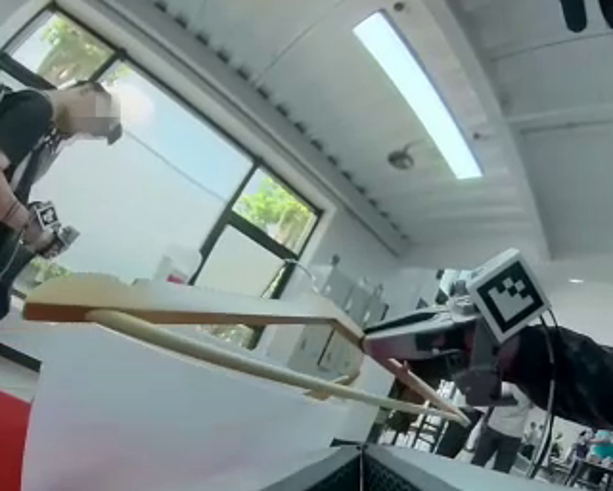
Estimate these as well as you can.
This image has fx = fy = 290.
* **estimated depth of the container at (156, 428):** 0.7 ft
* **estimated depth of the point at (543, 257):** 7.3 ft
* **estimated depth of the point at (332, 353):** 8.9 ft
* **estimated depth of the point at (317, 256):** 10.6 ft
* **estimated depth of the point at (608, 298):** 12.3 ft
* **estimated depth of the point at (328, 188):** 10.8 ft
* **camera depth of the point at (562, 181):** 5.7 ft
